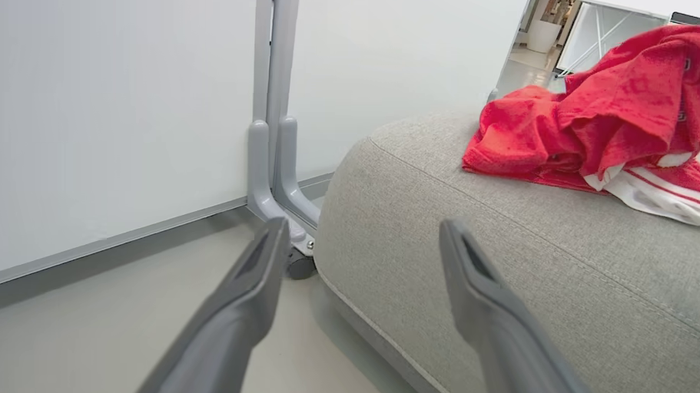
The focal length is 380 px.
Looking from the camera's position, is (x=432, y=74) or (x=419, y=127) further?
(x=432, y=74)

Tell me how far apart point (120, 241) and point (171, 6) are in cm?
36.6

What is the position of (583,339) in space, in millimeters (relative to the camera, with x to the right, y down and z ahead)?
(193, 118, 301)

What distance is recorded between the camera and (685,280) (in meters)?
0.292

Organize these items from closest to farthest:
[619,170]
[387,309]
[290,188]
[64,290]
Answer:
[619,170] < [387,309] < [64,290] < [290,188]

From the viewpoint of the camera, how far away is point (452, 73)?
3.593 ft

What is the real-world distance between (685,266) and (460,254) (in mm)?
333

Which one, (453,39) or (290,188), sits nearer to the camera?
(290,188)

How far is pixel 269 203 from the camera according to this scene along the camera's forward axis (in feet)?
2.434

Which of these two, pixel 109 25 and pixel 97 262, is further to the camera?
pixel 97 262

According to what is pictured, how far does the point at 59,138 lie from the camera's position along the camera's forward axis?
1.573ft

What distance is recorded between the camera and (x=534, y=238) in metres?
0.341

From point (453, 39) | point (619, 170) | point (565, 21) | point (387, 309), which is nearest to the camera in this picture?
point (619, 170)

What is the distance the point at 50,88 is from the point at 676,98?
2.146 ft

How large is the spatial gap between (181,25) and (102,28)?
0.102m

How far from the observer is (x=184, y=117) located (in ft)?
1.942

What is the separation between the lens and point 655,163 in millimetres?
353

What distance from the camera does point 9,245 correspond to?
19.20 inches

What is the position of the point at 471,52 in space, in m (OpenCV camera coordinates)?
(0.357, -0.423, 1.115)

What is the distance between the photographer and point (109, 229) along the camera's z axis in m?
0.581

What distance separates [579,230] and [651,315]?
0.086m

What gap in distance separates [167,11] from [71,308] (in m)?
0.452

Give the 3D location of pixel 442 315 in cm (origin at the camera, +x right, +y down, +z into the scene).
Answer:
(9.7, 12.6, 39.2)
